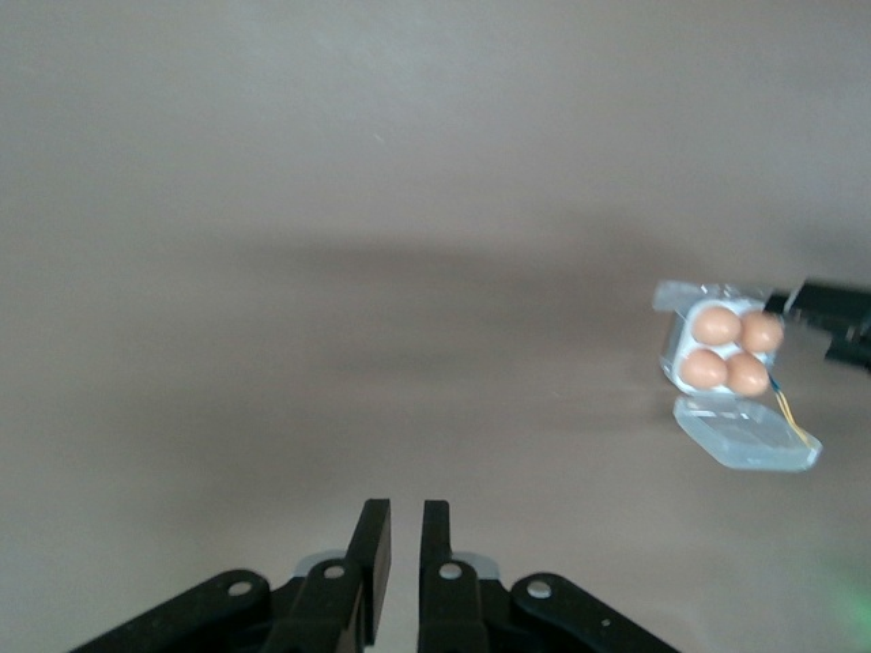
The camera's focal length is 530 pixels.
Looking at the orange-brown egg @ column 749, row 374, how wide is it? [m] Something like 0.04 m.
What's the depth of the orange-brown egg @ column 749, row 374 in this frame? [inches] 21 in or so.
